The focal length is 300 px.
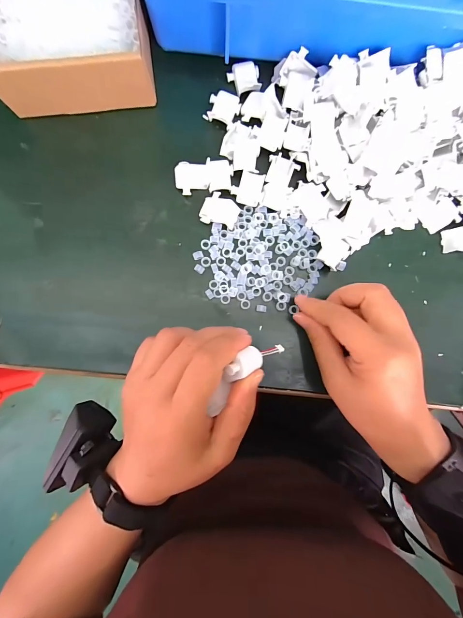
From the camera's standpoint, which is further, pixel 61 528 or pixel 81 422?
pixel 61 528

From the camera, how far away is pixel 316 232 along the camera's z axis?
0.276 m

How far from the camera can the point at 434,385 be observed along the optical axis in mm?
276

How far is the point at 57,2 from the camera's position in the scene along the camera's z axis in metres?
0.250

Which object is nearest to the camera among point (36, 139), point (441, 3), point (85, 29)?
point (441, 3)

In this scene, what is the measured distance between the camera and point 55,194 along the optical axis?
27.6 centimetres

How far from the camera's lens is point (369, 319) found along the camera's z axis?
224 mm

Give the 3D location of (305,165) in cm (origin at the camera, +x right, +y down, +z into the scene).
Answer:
(6.7, -13.0, 27.0)

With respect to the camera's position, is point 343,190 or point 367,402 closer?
point 367,402

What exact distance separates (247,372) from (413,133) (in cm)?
25.5

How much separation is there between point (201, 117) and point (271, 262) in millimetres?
156

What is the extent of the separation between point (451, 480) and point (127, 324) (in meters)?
0.272

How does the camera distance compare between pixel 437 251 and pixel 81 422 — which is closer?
pixel 81 422

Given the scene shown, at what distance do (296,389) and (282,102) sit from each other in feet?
0.868

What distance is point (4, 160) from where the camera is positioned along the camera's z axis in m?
0.277

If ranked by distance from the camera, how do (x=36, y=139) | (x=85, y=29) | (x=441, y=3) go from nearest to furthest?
(x=441, y=3)
(x=85, y=29)
(x=36, y=139)

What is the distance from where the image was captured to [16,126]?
10.95 inches

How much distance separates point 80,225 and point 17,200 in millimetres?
59

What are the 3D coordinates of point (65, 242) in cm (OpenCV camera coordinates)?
(-15.2, -6.0, 27.1)

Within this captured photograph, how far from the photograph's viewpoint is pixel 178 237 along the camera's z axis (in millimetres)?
274

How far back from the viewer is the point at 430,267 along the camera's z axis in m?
0.283

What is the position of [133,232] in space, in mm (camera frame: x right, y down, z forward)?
(-91, -71, 275)

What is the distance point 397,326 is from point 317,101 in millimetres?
203
